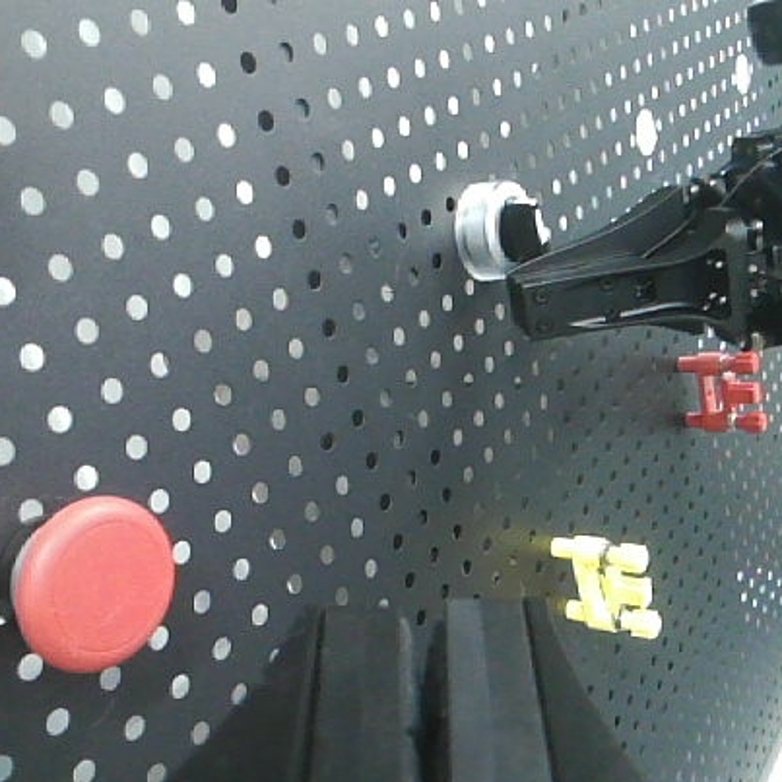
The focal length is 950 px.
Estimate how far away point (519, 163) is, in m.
0.384
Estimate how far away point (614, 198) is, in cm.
45.3
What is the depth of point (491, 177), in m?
0.368
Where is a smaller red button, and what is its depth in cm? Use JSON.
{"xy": [96, 583], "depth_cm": 21.6}
